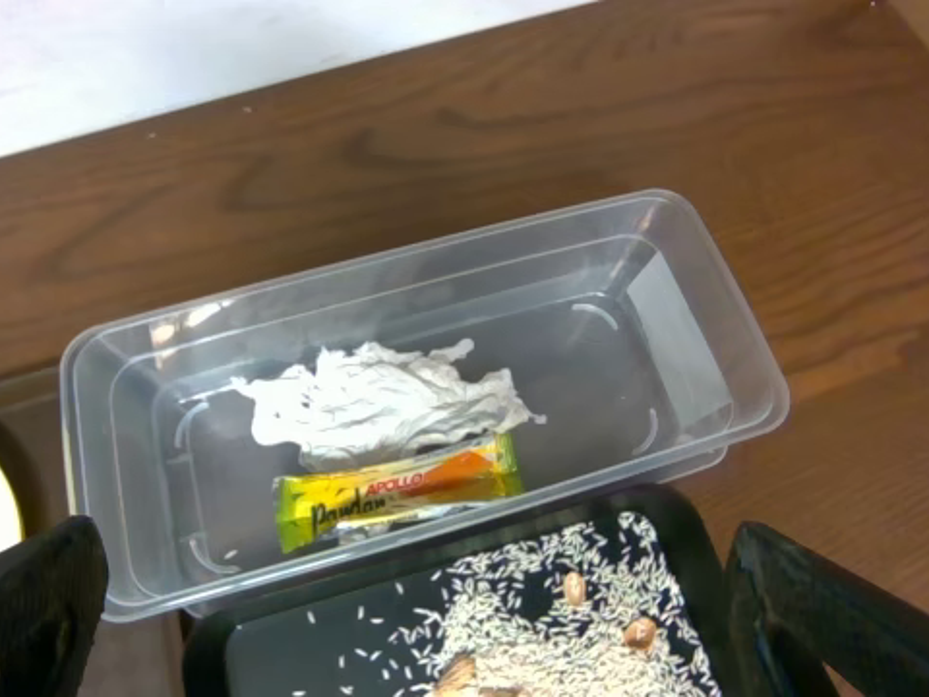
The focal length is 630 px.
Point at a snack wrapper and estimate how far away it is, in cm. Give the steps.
Position in the image: (331, 504)
Endpoints: (278, 516), (515, 460)
Size in the image = sqrt((515 - 278)^2 + (516 - 460)^2) = 244 px
Actual size ≈ 13.3 cm
Depth = focal length * actual size / size in the image = 630 * 13.3 / 244 = 34.3 cm
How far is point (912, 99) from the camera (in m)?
0.479
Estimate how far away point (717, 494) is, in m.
0.366
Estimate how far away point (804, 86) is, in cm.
48.4
